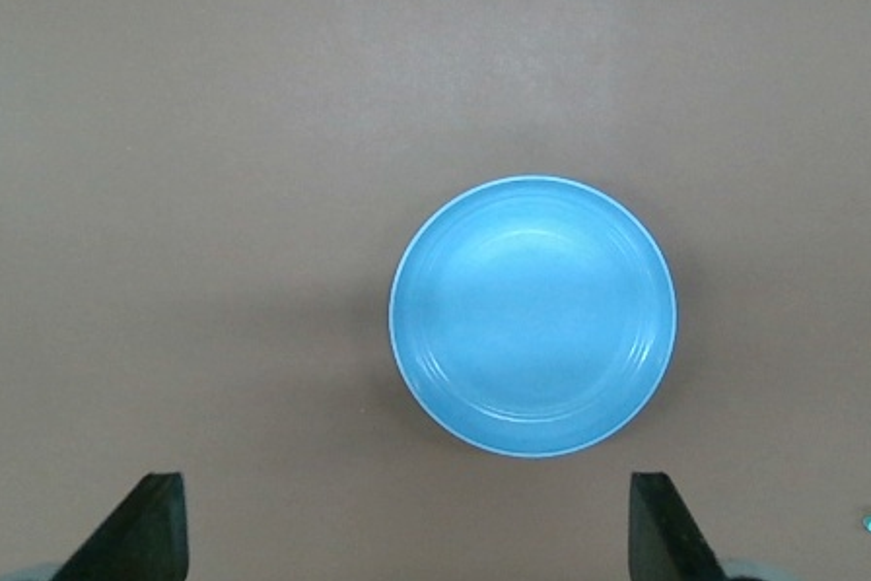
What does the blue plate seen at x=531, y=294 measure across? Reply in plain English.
Approximately 19.8 centimetres.
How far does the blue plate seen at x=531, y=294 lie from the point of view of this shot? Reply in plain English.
Looks like 53.9 centimetres.
